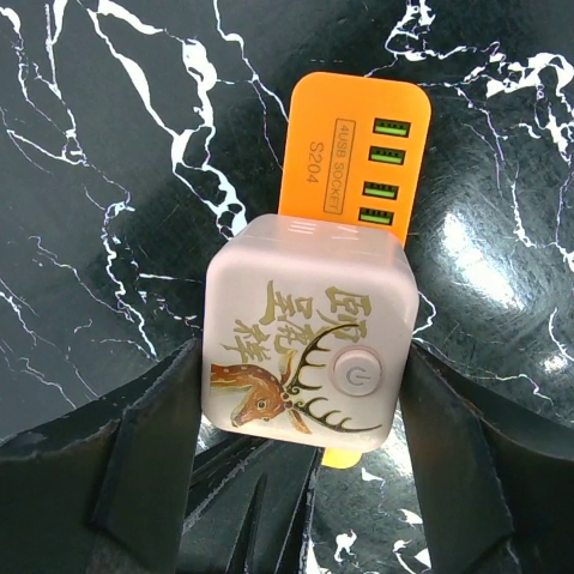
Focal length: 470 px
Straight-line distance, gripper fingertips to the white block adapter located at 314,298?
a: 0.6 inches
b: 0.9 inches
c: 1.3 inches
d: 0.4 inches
c

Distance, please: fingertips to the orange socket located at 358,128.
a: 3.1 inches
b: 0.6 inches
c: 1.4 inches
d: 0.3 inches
a

